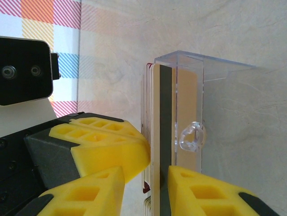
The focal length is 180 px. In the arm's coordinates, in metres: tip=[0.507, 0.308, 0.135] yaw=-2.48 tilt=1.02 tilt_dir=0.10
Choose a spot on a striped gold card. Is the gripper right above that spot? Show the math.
Striped gold card: pixel (162, 112)
Spot straight below the gripper: (152, 173)
Error right in the picture ≈ 0.006 m
Error up in the picture ≈ 0.034 m
Picture right, in the arm's axes = (cos(yaw), sin(yaw)) = (cos(-2.48), sin(-2.48)) = (-0.789, -0.614)
Picture up, in the arm's axes = (-sin(yaw), cos(yaw)) = (0.614, -0.789)
Move = error right × picture right + error up × picture up = 0.006 × (-0.789, -0.614) + 0.034 × (0.614, -0.789) = (0.016, -0.031) m
Target = tip + move = (0.507, 0.308) + (0.016, -0.031) = (0.523, 0.277) m
Length of the move = √(0.016² + (-0.031)²) = 0.035 m
Lined up (within 0.02 m)? 0.035 ≥ 0.02, so no
